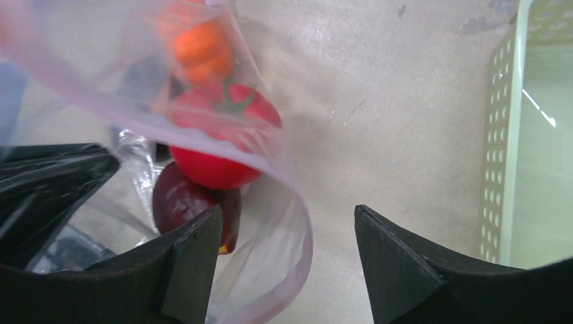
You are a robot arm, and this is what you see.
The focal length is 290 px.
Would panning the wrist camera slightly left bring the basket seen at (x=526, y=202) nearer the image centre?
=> no
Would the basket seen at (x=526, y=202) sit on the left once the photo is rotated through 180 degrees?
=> yes
